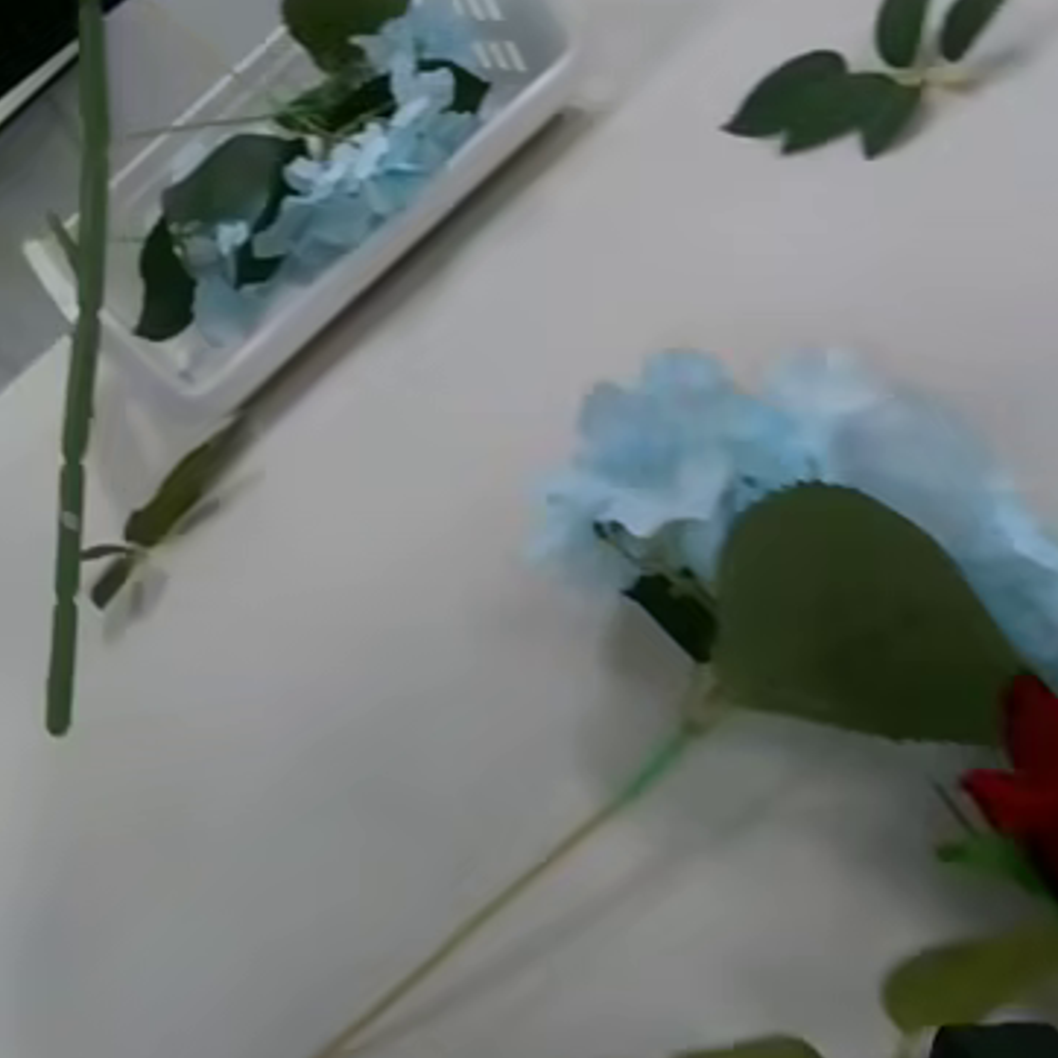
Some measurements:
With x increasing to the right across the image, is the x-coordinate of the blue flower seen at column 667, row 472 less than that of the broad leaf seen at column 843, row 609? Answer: yes
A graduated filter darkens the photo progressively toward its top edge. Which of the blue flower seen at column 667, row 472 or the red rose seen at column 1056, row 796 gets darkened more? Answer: the blue flower
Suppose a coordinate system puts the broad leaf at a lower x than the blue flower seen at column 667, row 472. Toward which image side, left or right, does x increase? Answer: left
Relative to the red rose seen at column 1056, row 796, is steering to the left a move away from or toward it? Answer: away from
